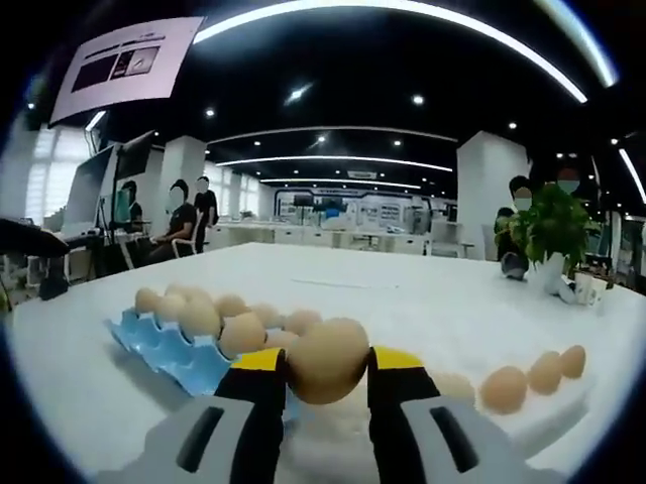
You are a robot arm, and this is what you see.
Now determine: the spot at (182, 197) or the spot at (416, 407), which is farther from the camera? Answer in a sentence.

That's the spot at (182, 197).

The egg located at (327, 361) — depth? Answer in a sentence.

I'd estimate 3.8 inches.

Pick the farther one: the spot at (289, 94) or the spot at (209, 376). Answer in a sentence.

It would be the spot at (289, 94).

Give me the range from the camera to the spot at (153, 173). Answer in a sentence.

It's about 138.1 inches away.

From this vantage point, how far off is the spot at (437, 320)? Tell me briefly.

Somewhere near 11.8 inches.

